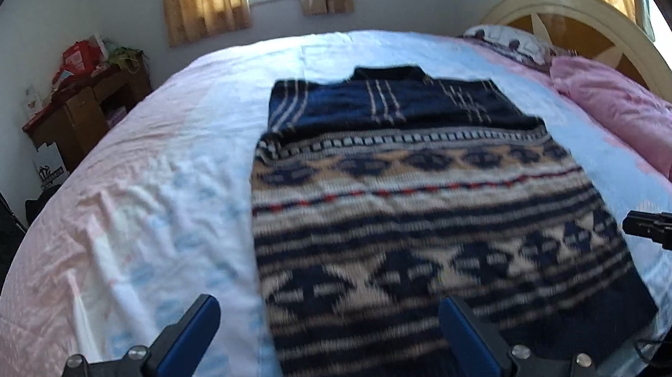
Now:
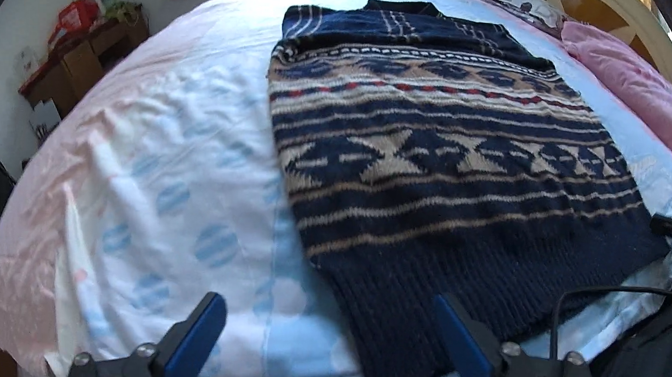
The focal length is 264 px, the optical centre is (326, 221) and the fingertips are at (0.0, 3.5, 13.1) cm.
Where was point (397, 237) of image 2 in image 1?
[364, 364]
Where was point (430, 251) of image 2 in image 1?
[393, 375]
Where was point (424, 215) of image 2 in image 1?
[389, 344]
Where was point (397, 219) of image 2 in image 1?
[364, 349]
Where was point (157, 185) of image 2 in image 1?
[154, 299]
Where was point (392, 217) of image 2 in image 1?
[360, 347]
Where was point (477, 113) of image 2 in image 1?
[456, 215]
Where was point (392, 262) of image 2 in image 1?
out of view
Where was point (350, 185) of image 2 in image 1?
[323, 320]
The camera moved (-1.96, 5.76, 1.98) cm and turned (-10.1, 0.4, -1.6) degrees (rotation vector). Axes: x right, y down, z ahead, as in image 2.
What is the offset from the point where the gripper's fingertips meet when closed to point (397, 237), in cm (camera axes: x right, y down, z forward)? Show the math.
Same point in image 1: (364, 364)
Lens distortion: too large to triangulate
Depth ≈ 14.4 cm
Right of the camera = (x - centre x) × depth / focal length = (397 - 326) × 14.4 / 264 = 3.9 cm
Down from the camera = (y - centre y) × depth / focal length = (237 - 221) × 14.4 / 264 = 0.9 cm
From the fingertips = (right, down, depth) - fingertips = (3.9, 0.9, 14.4) - (0.0, 3.5, 13.1) = (3.9, -2.6, 1.3) cm
Would closing now pinch that exact spot? no
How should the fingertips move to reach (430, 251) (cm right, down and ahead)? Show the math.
Same point in image 1: (393, 375)
Lens distortion: too large to triangulate
Depth ≈ 13.9 cm
Right of the camera ≈ 5.8 cm
Down from the camera ≈ 1.7 cm
From the fingertips = (right, down, depth) - fingertips = (5.8, 1.7, 13.9) - (0.0, 3.5, 13.1) = (5.8, -1.8, 0.8) cm
Would closing now pinch that exact spot? no
